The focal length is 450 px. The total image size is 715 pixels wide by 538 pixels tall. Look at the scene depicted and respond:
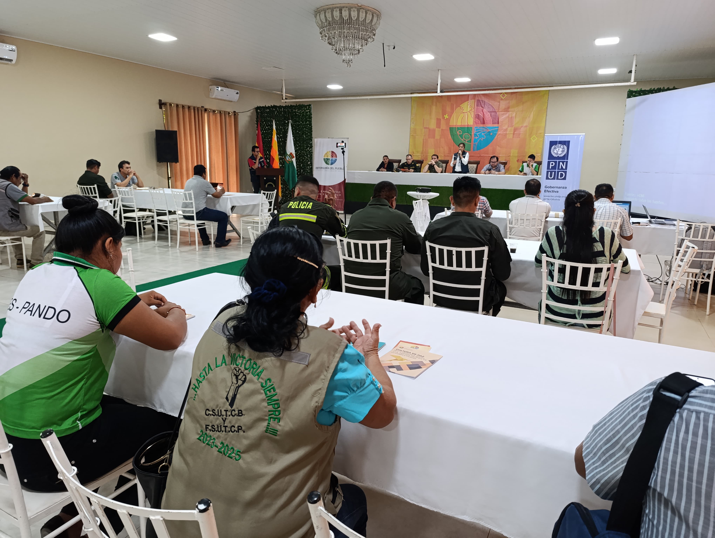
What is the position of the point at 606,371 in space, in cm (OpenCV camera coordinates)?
(72, 30, 130)

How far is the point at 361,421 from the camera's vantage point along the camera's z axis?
1.00 m

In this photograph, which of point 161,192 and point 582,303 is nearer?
point 582,303

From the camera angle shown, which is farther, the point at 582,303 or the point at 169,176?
the point at 169,176

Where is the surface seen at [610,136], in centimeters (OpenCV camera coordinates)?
(547, -286, 975)

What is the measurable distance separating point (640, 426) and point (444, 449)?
0.49 meters

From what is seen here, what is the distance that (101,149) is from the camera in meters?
8.23

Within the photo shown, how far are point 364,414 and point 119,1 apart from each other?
19.2ft

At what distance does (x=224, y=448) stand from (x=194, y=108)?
10191 mm

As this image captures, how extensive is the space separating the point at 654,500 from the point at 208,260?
19.9 feet

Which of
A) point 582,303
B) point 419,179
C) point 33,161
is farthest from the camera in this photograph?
point 419,179

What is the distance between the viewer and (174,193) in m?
7.27

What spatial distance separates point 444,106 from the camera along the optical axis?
10.9m

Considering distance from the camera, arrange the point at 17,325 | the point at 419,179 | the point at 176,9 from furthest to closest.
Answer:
1. the point at 419,179
2. the point at 176,9
3. the point at 17,325

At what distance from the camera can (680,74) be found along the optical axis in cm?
838

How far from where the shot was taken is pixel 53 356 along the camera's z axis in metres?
1.30

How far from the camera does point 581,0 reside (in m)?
4.69

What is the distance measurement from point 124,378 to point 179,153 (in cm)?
893

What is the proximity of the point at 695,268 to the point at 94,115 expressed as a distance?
9.23 metres

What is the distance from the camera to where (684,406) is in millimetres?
660

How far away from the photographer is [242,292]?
2.06 m

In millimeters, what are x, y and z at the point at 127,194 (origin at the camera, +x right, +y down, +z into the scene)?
(-3858, -1248, 7578)
